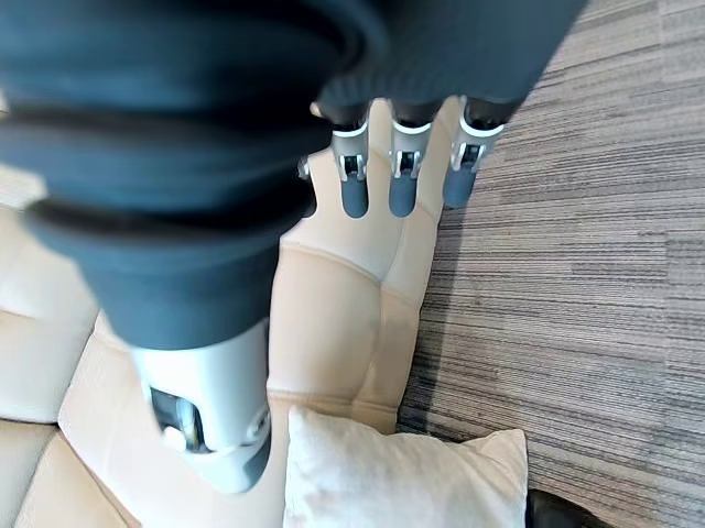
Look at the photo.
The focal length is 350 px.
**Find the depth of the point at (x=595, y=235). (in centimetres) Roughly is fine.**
62 centimetres.

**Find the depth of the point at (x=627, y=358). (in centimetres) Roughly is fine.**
53 centimetres.

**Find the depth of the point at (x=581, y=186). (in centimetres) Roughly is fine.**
66 centimetres.

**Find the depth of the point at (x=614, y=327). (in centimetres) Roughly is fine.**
56 centimetres.

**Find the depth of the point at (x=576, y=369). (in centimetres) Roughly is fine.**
57 centimetres.

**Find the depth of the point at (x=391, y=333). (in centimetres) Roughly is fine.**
56 centimetres.

